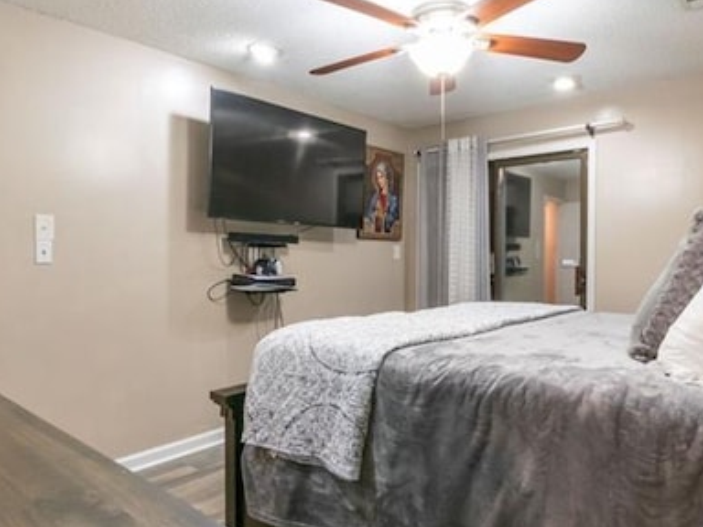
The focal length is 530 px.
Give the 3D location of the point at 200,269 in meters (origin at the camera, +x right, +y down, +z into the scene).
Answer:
(-0.95, 0.04, 3.40)

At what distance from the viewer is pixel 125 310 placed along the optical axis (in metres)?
3.04

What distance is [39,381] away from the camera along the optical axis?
107 inches

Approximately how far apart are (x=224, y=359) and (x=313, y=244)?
1.12 m

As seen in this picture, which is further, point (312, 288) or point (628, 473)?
point (312, 288)

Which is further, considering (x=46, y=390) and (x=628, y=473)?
(x=46, y=390)

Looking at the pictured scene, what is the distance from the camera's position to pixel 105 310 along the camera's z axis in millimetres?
2963

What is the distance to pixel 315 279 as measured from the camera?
13.5 feet

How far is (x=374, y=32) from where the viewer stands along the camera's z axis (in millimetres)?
2795

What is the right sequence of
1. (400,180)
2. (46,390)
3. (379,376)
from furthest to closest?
(400,180)
(46,390)
(379,376)

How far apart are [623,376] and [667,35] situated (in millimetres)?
2312

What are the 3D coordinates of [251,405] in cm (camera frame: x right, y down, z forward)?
(-36, 51, 192)

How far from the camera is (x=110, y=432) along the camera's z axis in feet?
9.79

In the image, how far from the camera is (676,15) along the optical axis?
252 cm

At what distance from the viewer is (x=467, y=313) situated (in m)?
2.56

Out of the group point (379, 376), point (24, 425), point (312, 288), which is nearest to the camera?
point (24, 425)

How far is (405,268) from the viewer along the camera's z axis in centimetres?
499

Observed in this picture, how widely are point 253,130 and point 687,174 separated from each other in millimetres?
2848

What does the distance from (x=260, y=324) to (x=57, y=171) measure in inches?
62.1

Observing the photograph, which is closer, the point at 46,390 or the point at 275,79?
the point at 46,390

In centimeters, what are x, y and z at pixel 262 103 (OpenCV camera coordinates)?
(-56, -102, 340)

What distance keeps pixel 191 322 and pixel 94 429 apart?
2.57ft

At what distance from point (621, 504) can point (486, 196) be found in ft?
11.1
